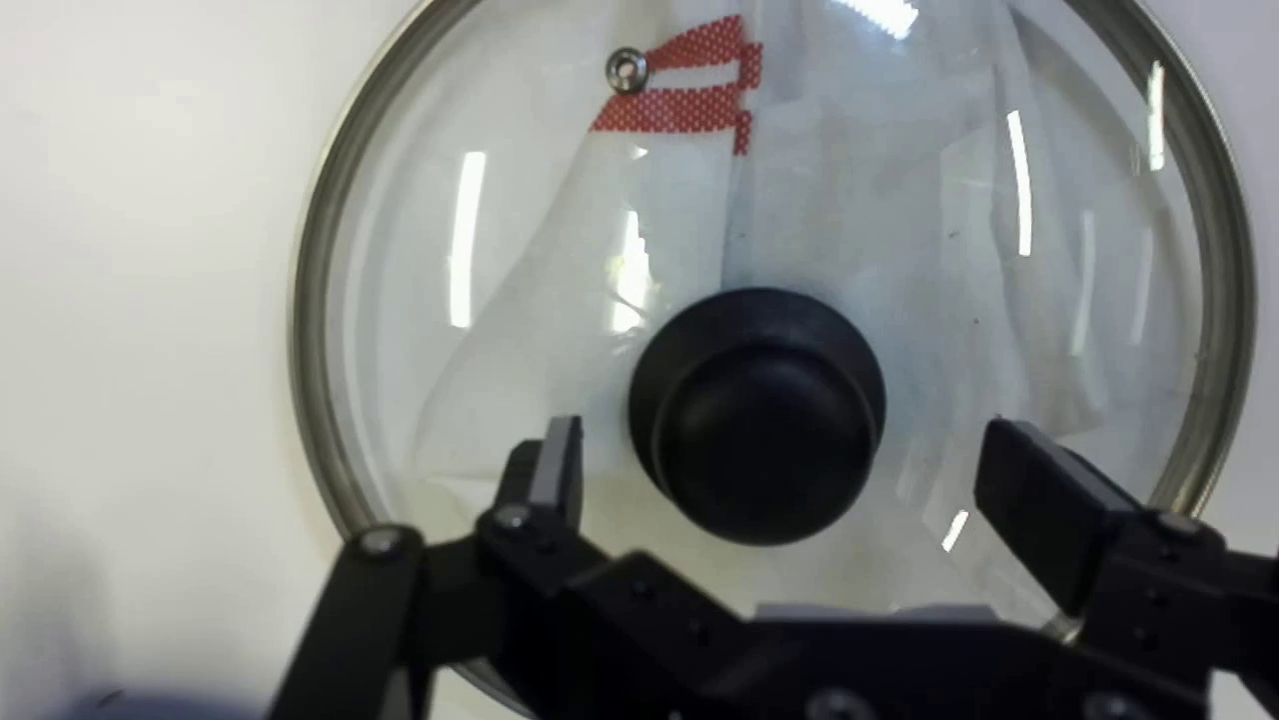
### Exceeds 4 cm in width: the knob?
Yes.

